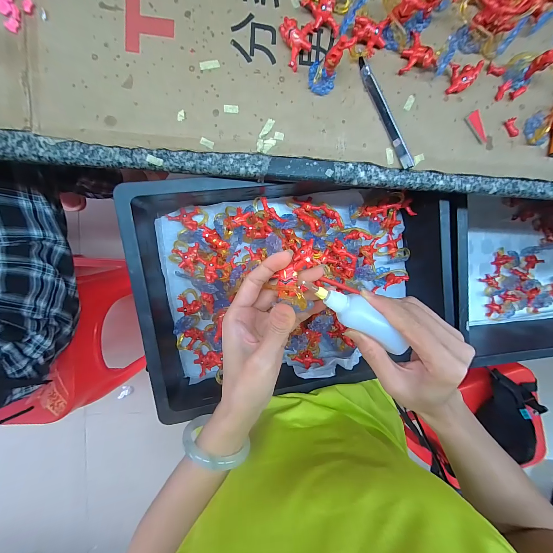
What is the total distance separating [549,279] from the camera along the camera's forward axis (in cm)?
62.2

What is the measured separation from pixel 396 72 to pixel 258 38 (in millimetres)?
166

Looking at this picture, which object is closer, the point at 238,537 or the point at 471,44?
the point at 238,537

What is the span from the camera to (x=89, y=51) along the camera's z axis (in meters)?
0.267

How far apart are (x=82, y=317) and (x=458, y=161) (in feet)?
2.549

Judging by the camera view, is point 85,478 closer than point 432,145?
No

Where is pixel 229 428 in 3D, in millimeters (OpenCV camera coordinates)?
(-40, 129, 215)

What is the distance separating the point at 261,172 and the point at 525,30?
0.371 m

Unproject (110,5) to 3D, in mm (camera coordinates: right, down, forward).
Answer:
(-175, -286, 267)

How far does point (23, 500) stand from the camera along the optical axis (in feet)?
3.752

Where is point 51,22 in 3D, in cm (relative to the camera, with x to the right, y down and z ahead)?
(-23.4, -26.3, 26.3)

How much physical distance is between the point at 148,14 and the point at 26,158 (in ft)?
0.668

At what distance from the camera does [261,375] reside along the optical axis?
7.69 inches

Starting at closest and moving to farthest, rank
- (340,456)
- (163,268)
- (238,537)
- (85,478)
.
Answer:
1. (238,537)
2. (340,456)
3. (163,268)
4. (85,478)

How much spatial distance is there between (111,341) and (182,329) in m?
0.409

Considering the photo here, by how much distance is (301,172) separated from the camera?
30.6cm

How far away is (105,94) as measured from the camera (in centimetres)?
27.3

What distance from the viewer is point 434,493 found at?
19.9 cm

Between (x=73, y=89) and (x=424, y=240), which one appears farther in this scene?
(x=424, y=240)

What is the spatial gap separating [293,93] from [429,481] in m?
0.403

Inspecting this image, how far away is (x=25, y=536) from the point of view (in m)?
1.162

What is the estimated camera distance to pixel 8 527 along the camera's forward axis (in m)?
1.162

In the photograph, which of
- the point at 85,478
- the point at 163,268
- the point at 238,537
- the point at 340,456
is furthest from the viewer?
the point at 85,478
